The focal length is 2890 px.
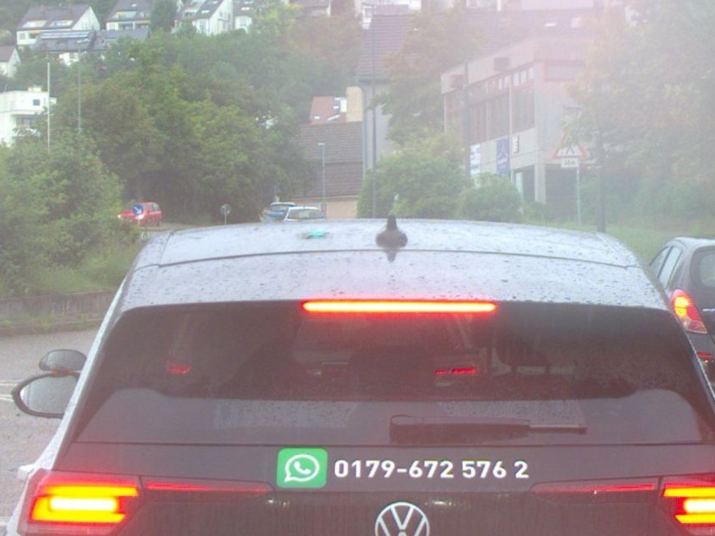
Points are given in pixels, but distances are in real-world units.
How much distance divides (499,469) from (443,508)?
136mm

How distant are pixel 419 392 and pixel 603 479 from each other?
416mm

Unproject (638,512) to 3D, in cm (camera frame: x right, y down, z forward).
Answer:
(58, 50, 591)

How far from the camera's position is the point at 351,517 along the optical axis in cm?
577

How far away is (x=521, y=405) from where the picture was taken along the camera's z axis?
5.80 m

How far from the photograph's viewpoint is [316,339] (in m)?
5.84

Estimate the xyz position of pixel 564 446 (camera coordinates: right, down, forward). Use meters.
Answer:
(0.41, 0.35, 5.76)

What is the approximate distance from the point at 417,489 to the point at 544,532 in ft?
0.87

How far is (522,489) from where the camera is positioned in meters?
5.80

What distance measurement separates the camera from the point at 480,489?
227 inches

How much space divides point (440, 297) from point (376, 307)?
6.6 inches

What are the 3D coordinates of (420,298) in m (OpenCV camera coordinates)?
(0.13, 0.06, 5.77)

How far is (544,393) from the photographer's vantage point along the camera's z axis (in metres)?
5.79

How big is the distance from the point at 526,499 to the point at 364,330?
50 cm

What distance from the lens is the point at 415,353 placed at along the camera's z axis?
5801mm

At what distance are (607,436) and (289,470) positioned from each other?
641 millimetres

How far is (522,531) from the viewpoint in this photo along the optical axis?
5.75m

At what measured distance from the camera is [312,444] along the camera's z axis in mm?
5810
